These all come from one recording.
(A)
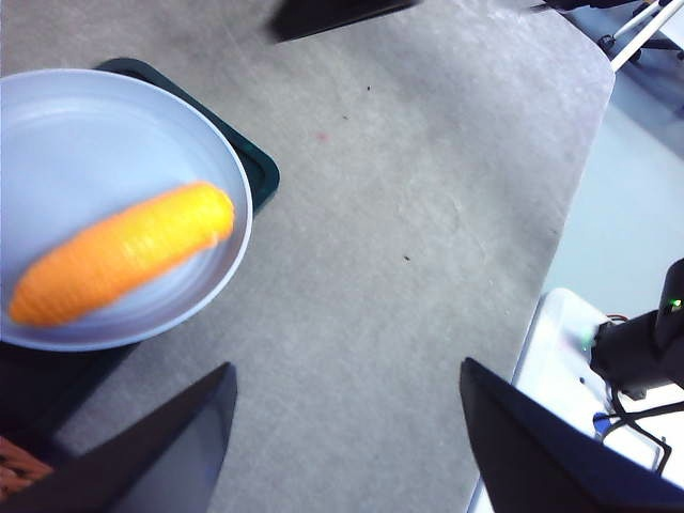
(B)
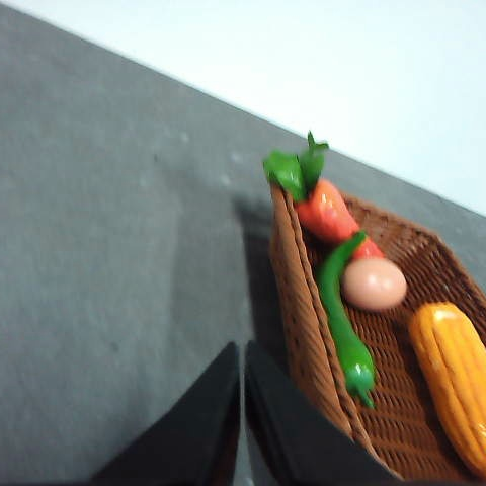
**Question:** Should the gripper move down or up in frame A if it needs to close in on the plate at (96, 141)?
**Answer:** up

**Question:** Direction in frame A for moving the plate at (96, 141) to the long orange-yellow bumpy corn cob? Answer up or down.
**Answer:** down

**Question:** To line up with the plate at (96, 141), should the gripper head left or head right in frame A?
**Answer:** left

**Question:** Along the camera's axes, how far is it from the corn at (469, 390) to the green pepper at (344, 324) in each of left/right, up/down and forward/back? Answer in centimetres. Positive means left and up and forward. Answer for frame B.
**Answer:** (7.9, 4.1, 0.3)

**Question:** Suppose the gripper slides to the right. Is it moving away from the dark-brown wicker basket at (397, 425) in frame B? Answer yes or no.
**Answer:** no

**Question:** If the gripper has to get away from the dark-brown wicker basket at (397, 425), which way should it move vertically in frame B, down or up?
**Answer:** up

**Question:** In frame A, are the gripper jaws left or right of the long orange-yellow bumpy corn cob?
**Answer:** right

